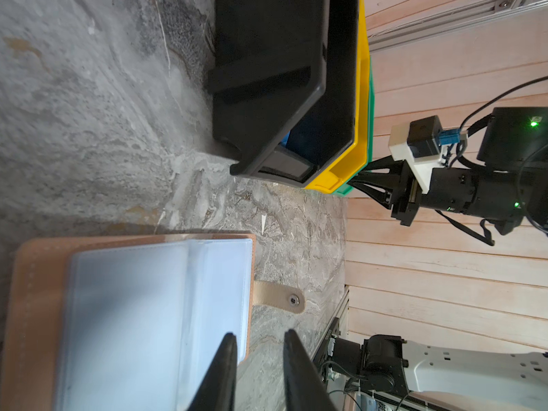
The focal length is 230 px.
**Question:** Range to the spot at pixel x=469, y=302?
A) 365 millimeters B) 675 millimeters
**Answer:** B

**Question:** Range to the spot at pixel x=494, y=106?
A) 115 millimeters B) 651 millimeters C) 205 millimeters D) 366 millimeters
**Answer:** B

**Question:** Range to the spot at pixel x=143, y=229?
A) 75 millimeters B) 49 millimeters C) 116 millimeters
**Answer:** C

**Question:** Range to the spot at pixel x=488, y=30?
A) 1333 millimeters B) 653 millimeters
**Answer:** B

**Question:** Range to the spot at pixel x=246, y=307?
A) 1681 millimeters B) 394 millimeters C) 814 millimeters D) 191 millimeters
**Answer:** D

**Question:** Range to the spot at pixel x=449, y=335?
A) 1144 millimeters B) 3089 millimeters C) 1880 millimeters D) 696 millimeters
**Answer:** D

**Question:** Give me the depth of the spot at pixel x=362, y=219.
A) 383 millimeters B) 787 millimeters
**Answer:** B

**Question:** Can you measure the spot at pixel x=362, y=219 to the spot at pixel x=494, y=106?
A) 135 millimeters B) 240 millimeters C) 428 millimeters D) 761 millimeters
**Answer:** C

